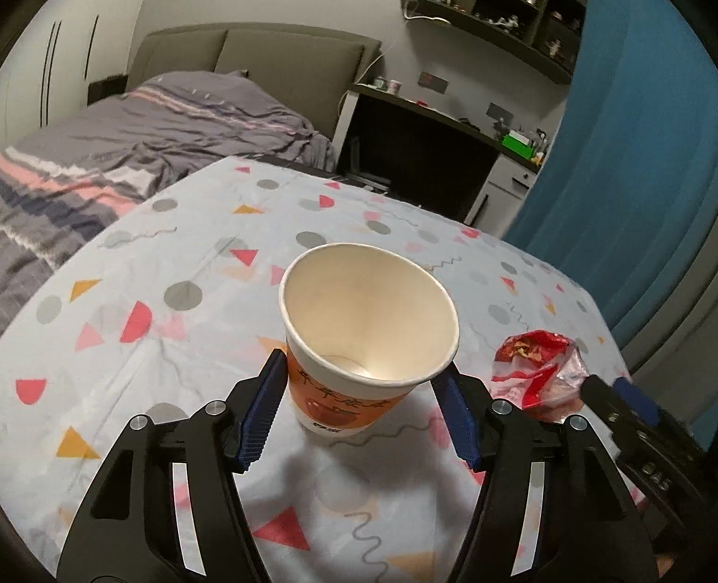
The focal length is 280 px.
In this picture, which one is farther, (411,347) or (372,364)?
(372,364)

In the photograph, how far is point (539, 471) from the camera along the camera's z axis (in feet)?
0.500

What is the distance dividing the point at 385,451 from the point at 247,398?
109 mm

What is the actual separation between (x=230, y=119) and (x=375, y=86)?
81.5 centimetres

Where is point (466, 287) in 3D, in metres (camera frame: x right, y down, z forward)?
(0.128, -0.005, 0.316)

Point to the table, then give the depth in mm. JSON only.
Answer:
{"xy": [188, 249], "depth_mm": 222}

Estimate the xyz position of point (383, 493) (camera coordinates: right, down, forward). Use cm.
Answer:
(1.4, 11.7, 13.1)

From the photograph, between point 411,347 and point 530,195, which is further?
point 530,195

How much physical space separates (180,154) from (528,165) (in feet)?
4.448

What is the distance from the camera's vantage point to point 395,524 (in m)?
0.117

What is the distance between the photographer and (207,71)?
3.680 feet

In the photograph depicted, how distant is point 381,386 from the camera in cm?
8.6

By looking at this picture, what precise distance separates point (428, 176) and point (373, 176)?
0.293m

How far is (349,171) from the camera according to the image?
4.446 feet

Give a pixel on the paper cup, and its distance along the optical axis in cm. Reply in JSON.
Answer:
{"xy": [363, 341], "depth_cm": 15.1}

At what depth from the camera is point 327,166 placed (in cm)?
113.1

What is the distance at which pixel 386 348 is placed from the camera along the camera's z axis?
0.144 meters

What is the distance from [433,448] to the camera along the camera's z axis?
0.161m

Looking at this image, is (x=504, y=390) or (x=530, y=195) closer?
(x=504, y=390)
